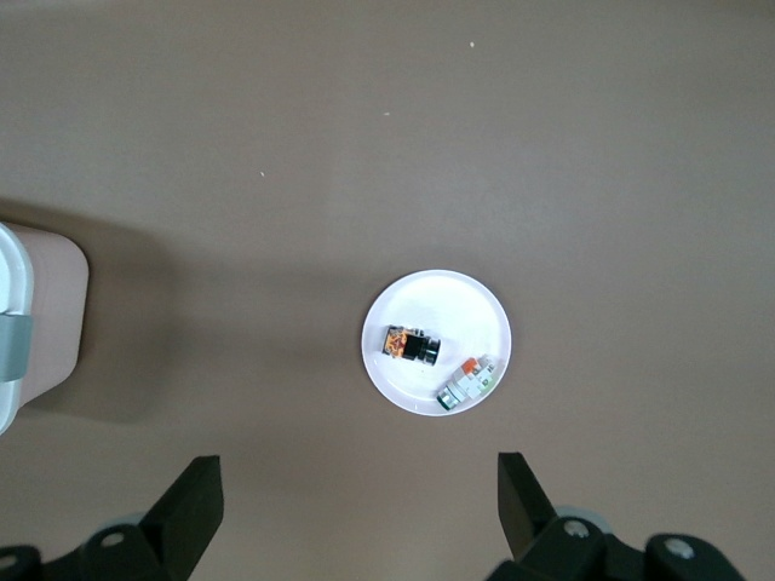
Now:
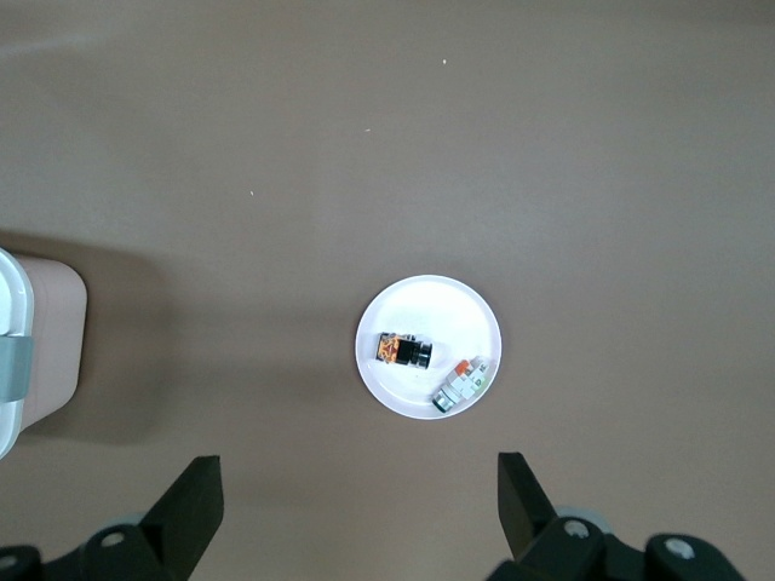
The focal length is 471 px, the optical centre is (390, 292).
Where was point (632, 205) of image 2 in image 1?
[657, 208]
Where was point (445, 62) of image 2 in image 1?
[472, 45]
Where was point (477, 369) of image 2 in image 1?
[485, 369]
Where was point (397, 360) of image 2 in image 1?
[404, 355]
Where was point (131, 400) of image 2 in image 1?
[131, 379]
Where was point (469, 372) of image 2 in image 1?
[476, 371]
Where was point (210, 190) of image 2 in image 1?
[218, 168]
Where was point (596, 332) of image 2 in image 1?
[608, 337]
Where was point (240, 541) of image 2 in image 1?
[236, 524]
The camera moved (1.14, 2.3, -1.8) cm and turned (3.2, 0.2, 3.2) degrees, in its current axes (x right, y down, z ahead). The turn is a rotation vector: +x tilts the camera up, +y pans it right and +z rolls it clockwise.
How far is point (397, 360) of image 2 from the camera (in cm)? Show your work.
Same point in image 1: (404, 355)
Lens distortion: small
With the camera's turn undone = (404, 355) rotated by (-3.2, -0.2, -3.2) degrees = (407, 381)
Disparity in y = 381 - 360 = 21 px
Pixels from centre = 381 - 292 = 89 px
Depth = (focal length * move down - pixels from centre * move ahead) / disparity = (471 * 2.3 - 89 * (-1.8)) / 21 = (1083.3 - (-160.2)) / 21 = 1243.5 / 21 = 59.2 cm
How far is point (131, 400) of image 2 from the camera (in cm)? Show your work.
Same point in image 1: (131, 379)
Lens distortion: small
With the camera's turn undone = (131, 379) rotated by (-3.2, -0.2, -3.2) degrees = (132, 421)
Disparity in y = 421 - 400 = 21 px
Pixels from centre = 421 - 292 = 129 px
Depth = (focal length * move down - pixels from centre * move ahead) / disparity = (471 * 2.3 - 129 * (-1.8)) / 21 = (1083.3 - (-232.2)) / 21 = 1315.5 / 21 = 62.6 cm
